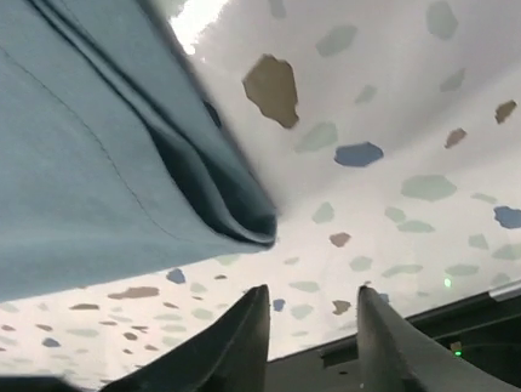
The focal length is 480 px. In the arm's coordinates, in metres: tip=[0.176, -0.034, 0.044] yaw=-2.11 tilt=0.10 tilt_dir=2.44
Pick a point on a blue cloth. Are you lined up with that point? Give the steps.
Blue cloth: at (79, 164)
Going straight down, the gripper lands at: (314, 188)
Offset right in the image ≈ -0.081 m
Offset up in the image ≈ 0.013 m
Image right, in the arm's axes = (cos(yaw), sin(yaw)) = (cos(-2.11), sin(-2.11)) = (-0.513, -0.858)
Image up, in the arm's axes = (-sin(yaw), cos(yaw)) = (0.858, -0.513)
Move = offset right * image right + offset up * image up = -0.081 * (-0.513, -0.858) + 0.013 * (0.858, -0.513) = (0.053, 0.063) m
Target = tip + move = (0.176, -0.034) + (0.053, 0.063) = (0.229, 0.029) m
Distance to move = sqrt(0.053^2 + 0.063^2) = 0.082 m
Lined up (within 0.02 m)? 0.082 >= 0.02, so no
